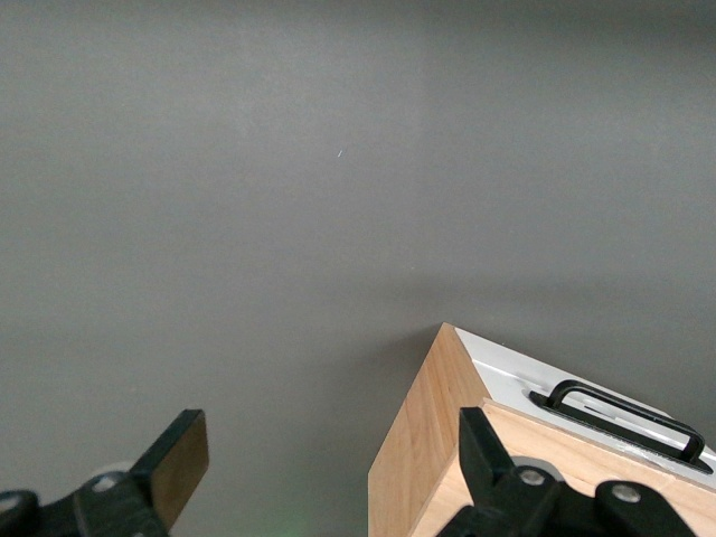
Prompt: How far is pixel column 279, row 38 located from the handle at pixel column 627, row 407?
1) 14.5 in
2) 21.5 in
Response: 2

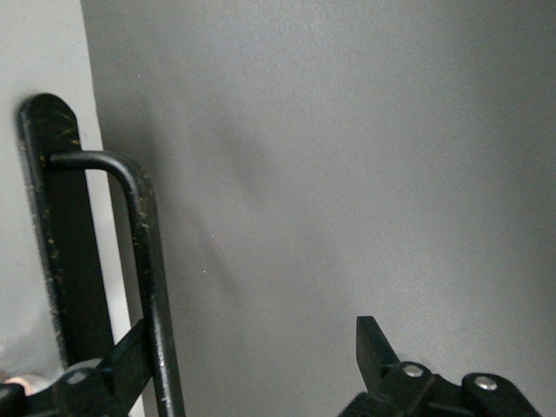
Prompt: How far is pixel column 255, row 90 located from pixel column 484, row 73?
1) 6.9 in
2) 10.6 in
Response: 1

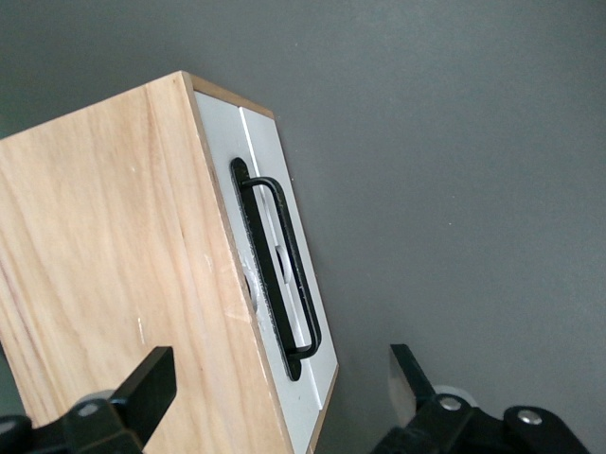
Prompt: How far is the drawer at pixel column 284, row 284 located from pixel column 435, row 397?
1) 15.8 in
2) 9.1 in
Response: 2

